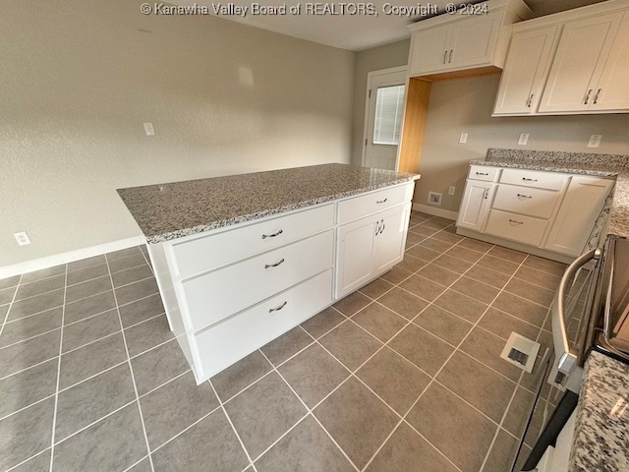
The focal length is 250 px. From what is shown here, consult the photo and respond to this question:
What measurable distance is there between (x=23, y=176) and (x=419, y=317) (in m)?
3.37

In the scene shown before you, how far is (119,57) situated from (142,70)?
18 cm

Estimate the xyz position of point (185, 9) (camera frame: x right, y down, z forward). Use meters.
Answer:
(-1.28, -2.24, 2.49)

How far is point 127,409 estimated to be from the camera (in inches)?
46.7

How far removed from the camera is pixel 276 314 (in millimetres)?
1449

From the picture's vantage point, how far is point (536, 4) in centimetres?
238

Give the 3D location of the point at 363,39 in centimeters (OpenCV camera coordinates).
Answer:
(66, -266, 341)

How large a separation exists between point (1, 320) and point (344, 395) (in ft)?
7.73

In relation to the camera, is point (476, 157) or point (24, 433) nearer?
point (24, 433)

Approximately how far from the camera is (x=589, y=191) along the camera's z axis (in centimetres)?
209

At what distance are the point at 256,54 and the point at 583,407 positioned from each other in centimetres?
377

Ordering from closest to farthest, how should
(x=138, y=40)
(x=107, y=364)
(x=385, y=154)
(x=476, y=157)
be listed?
(x=107, y=364) → (x=138, y=40) → (x=476, y=157) → (x=385, y=154)

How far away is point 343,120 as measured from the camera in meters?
4.23

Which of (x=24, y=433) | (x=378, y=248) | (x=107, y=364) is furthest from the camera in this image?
(x=378, y=248)

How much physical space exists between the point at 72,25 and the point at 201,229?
252cm

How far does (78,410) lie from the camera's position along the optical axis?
118cm

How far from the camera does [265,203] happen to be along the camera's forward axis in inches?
49.0

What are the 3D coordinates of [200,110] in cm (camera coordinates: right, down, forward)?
(-127, -140, 282)

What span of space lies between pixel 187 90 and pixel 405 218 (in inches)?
103

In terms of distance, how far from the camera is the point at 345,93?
4090 mm

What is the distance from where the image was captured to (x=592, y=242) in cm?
160

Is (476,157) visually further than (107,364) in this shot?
Yes
